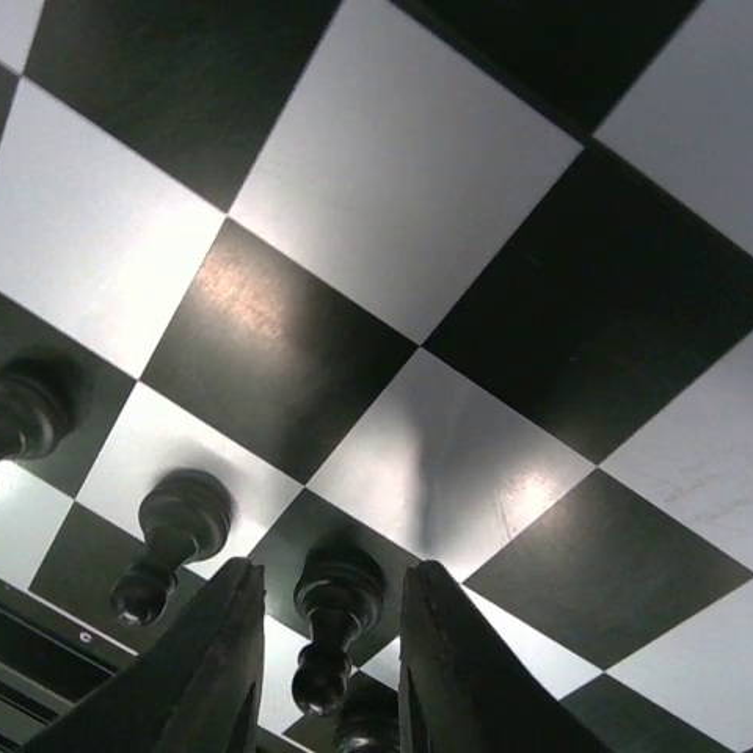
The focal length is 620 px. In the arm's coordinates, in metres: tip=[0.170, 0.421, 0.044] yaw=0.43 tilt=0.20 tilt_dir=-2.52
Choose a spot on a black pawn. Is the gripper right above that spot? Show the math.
Black pawn: pixel (185, 516)
Going straight down, the gripper lands at: (350, 548)
Gap right in the picture ≈ -0.026 m
Gap up in the picture ≈ 0.008 m
Picture right, in the arm's axes = (cos(yaw), sin(yaw)) = (cos(0.43), sin(0.43)) = (0.909, 0.417)
Picture up, in the arm's axes = (-sin(yaw), cos(yaw)) = (-0.417, 0.909)
Move = gap right × picture right + gap up × picture up = -0.026 × (0.909, 0.417) + 0.008 × (-0.417, 0.909) = (-0.027, -0.004) m
Goal = tip + move = (0.170, 0.421) + (-0.027, -0.004) = (0.143, 0.417) m
Length of the move = √((-0.027)² + (-0.004)²) = 0.027 m
Lined up (within 0.02 m)? 0.027 ≥ 0.02, so no
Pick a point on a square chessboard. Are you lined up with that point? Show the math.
Square chessboard: pixel (465, 278)
Going straight down, the gripper lands at: (350, 548)
Gap right in the picture ≈ 0.014 m
Gap up in the picture ≈ 0.048 m
Picture right, in the arm's axes = (cos(yaw), sin(yaw)) = (cos(0.43), sin(0.43)) = (0.909, 0.417)
Picture up, in the arm's axes = (-sin(yaw), cos(yaw)) = (-0.417, 0.909)
Move = gap right × picture right + gap up × picture up = 0.014 × (0.909, 0.417) + 0.048 × (-0.417, 0.909) = (-0.007, 0.049) m
Goal = tip + move = (0.170, 0.421) + (-0.007, 0.049) = (0.163, 0.470) m
Length of the move = √((-0.007)² + 0.049²) = 0.049 m
Lined up (within 0.02 m)? 0.049 ≥ 0.02, so no
